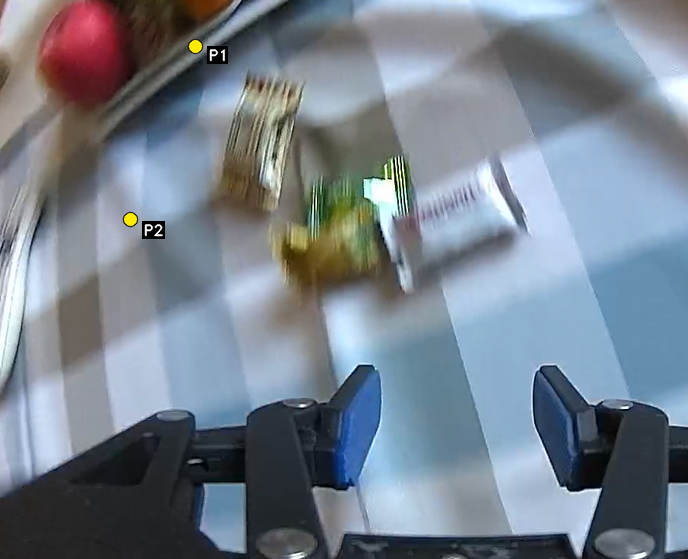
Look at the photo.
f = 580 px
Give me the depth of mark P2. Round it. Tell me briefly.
Roughly 39 centimeters from the viewpoint.
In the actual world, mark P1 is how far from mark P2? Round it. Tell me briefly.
Approximately 13 centimeters.
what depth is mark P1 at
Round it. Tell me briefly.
Roughly 36 centimeters from the viewpoint.
